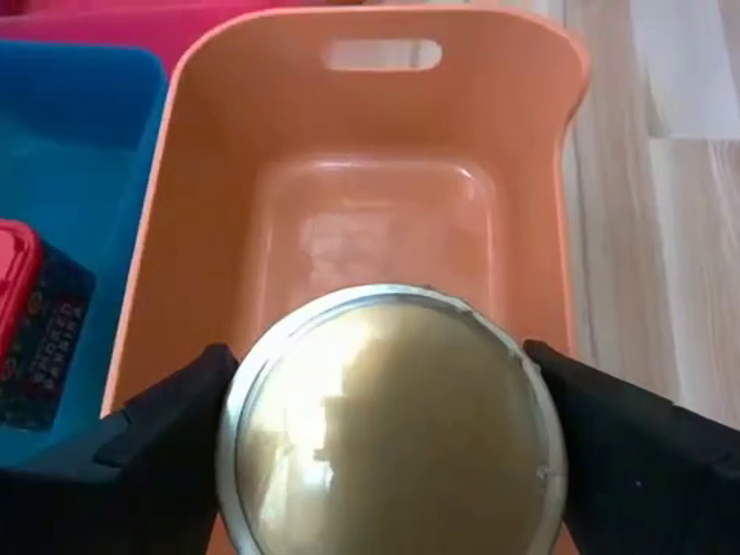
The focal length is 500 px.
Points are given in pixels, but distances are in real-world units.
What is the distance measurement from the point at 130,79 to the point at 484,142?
158 millimetres

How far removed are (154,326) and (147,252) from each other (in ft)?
0.077

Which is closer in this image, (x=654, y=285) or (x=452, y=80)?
(x=452, y=80)

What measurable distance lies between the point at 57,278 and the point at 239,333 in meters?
0.076

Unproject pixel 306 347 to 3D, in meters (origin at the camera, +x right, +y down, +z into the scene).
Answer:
(-0.012, 0.013, 0.089)

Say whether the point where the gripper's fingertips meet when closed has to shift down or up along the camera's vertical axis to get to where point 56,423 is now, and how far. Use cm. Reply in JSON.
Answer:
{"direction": "down", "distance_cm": 2.8}

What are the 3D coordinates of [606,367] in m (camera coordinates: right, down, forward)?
(0.100, 0.038, 0.219)

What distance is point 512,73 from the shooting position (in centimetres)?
19.5

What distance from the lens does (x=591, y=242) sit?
0.783ft

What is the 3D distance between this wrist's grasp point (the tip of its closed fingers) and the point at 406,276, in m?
0.122

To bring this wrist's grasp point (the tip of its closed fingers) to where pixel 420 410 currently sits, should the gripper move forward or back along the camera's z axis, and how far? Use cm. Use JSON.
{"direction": "back", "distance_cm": 2.3}

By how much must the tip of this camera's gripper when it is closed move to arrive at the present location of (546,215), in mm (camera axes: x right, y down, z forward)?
(63, -43, 80)

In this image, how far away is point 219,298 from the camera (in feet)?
0.659

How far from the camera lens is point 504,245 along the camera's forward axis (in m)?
0.230

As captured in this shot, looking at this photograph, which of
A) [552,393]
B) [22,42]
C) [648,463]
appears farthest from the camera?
[22,42]

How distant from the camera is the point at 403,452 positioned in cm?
8.5

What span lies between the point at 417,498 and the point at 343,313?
3.4 centimetres

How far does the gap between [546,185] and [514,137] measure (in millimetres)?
35

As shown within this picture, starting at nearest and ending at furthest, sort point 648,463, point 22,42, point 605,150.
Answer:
point 648,463
point 22,42
point 605,150

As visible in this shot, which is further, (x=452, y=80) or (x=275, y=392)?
(x=452, y=80)

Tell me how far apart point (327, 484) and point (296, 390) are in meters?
0.016

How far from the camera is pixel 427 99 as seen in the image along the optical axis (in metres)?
0.216

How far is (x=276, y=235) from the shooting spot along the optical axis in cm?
23.6

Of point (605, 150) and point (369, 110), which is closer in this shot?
point (369, 110)

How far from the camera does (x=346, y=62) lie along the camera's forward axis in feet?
0.668

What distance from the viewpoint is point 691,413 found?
7.5 centimetres

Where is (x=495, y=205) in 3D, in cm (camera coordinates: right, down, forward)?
(5.8, -3.3, 23.8)
